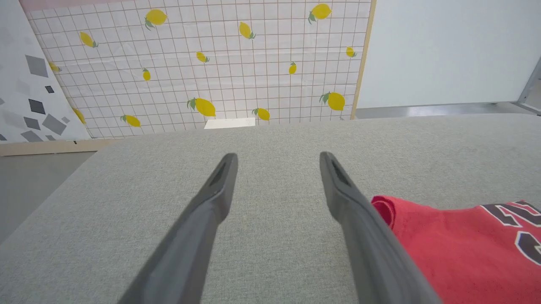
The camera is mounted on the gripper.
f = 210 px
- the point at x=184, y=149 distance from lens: 364 mm
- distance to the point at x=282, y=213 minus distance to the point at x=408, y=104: -930 mm
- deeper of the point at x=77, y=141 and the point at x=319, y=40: The point at x=77, y=141
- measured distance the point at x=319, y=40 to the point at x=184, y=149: 687 mm
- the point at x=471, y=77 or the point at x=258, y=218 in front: The point at x=258, y=218
